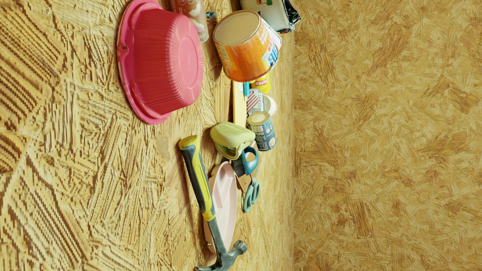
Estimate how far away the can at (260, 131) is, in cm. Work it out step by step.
Edges: (255, 111), (269, 149)
True size across the view ≈ 13.0 cm
Apparent size = √((269 - 255)² + (149 - 111)²) = 40 px
Focal length ≈ 350 px
Distance from the camera = focal length × true size / apparent size = 350 × 13.0 / 40 = 113.8 cm
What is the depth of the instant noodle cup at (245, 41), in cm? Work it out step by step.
Edges: (229, 14), (259, 77)
True size across the view ≈ 17.0 cm
Apparent size = √((259 - 229)² + (77 - 14)²) = 70 px
Distance from the camera = focal length × true size / apparent size = 350 × 17.0 / 70 = 85.0 cm
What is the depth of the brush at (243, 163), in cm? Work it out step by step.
Edges: (257, 151), (235, 174)
True size across the view ≈ 8.2 cm
Apparent size = √((257 - 235)² + (174 - 151)²) = 32 px
Distance from the camera = focal length × true size / apparent size = 350 × 8.2 / 32 = 89.7 cm
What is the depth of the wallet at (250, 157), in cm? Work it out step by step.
Edges: (254, 140), (243, 192)
True size across the view ≈ 16.0 cm
Apparent size = √((254 - 243)² + (192 - 140)²) = 53 px
Distance from the camera = focal length × true size / apparent size = 350 × 16.0 / 53 = 105.7 cm
